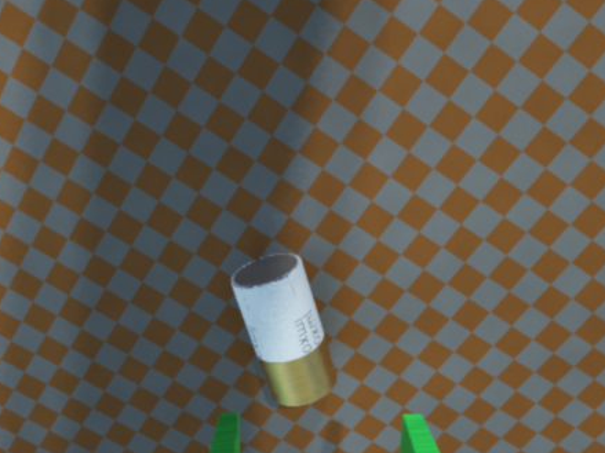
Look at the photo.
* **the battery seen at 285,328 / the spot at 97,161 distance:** 8.9 cm
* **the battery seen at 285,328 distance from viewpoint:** 20.5 cm
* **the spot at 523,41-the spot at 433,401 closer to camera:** the spot at 523,41
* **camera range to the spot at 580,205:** 21.9 cm
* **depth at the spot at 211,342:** 23.6 cm
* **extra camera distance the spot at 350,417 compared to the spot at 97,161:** 3.8 cm
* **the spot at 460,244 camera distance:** 22.4 cm
